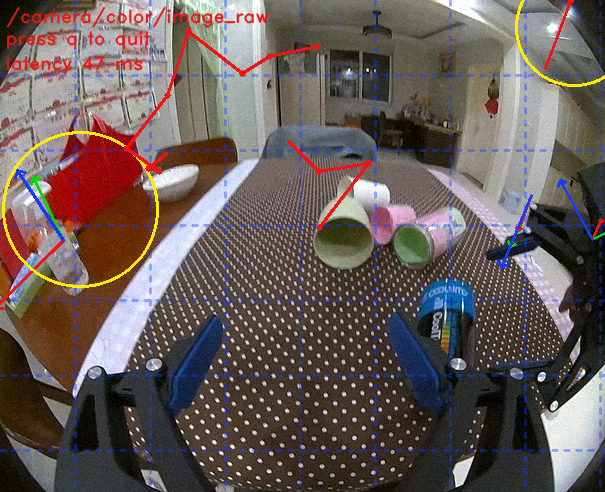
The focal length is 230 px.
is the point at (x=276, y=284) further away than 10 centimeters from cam yes
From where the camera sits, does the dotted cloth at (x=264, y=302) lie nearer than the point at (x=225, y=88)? yes
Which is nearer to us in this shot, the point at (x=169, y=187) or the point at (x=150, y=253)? the point at (x=150, y=253)
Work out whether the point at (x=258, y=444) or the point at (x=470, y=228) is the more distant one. the point at (x=470, y=228)
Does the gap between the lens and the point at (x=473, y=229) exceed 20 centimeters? yes
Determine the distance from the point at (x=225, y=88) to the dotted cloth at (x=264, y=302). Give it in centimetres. 240.8 centimeters
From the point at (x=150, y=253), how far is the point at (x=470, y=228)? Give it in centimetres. 64.2 centimeters
